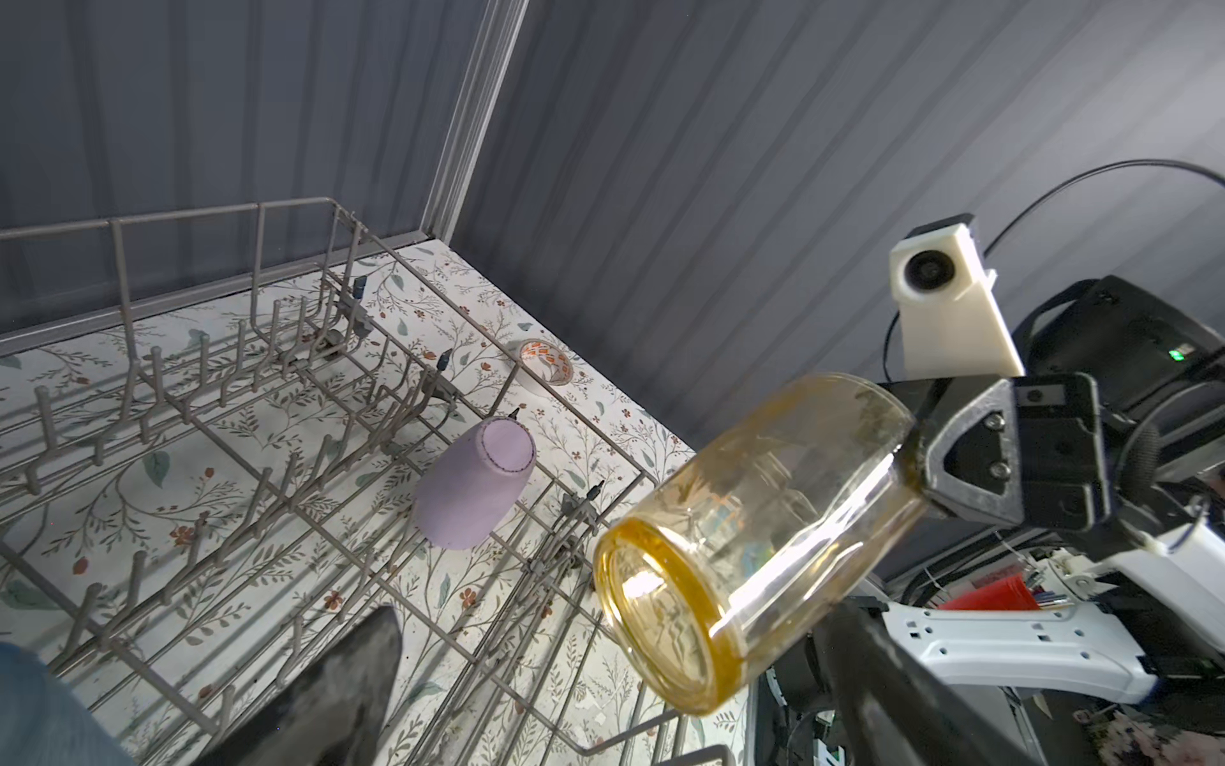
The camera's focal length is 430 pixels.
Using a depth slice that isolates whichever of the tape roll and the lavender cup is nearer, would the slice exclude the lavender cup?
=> No
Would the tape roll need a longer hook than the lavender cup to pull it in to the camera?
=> Yes
